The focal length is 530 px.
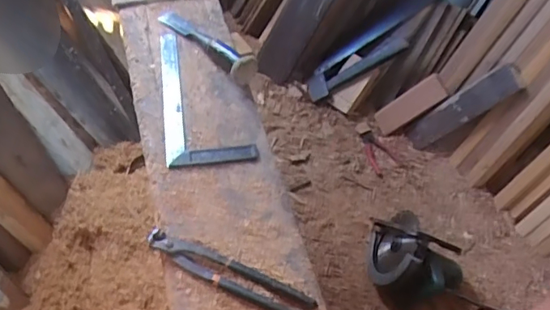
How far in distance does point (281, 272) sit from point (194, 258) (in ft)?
0.35

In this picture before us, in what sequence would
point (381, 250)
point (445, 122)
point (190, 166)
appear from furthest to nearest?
point (445, 122)
point (381, 250)
point (190, 166)

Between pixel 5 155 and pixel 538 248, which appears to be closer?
pixel 5 155

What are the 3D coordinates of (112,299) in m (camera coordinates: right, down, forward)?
(-0.342, 0.306, 1.109)

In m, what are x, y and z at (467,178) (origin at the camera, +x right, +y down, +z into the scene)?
(0.546, 0.067, 1.511)

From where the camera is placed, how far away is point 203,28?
0.90 m

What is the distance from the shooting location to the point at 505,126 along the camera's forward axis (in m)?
1.42

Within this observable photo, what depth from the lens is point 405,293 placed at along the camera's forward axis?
1.20 m

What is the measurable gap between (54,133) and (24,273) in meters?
0.31

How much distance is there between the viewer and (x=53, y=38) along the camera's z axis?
116.4 cm

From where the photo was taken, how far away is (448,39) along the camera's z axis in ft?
5.31

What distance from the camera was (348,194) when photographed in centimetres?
145.1

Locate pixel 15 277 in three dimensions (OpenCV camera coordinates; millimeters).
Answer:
(-512, 242, 1037)

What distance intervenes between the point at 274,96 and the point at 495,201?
0.69m

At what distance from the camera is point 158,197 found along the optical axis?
70.6cm

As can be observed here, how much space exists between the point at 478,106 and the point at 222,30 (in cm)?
83.2

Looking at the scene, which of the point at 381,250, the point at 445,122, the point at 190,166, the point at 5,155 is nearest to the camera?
the point at 190,166

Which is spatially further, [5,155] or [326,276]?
[326,276]

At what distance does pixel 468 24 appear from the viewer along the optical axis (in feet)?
5.43

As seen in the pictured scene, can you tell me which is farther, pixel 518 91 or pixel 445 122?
pixel 445 122

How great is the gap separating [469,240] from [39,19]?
1171 mm

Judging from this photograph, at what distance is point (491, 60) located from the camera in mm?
1433

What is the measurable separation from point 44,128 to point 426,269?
2.921 ft
